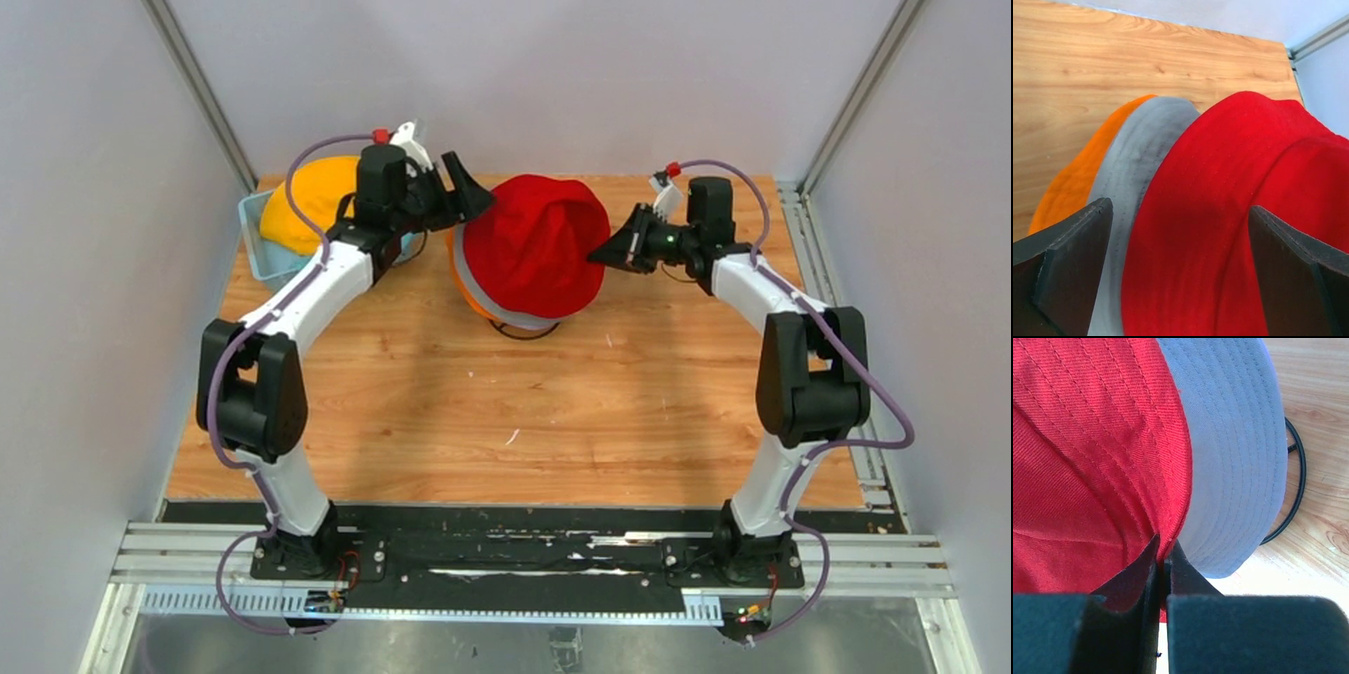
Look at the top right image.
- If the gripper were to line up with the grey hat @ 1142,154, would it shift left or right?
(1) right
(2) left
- (2)
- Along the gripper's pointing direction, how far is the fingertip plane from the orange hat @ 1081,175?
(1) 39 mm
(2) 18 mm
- (1)
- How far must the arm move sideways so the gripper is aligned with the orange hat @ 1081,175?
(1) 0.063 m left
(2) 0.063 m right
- (1)
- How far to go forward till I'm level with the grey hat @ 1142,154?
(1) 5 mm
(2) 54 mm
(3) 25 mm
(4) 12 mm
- (2)
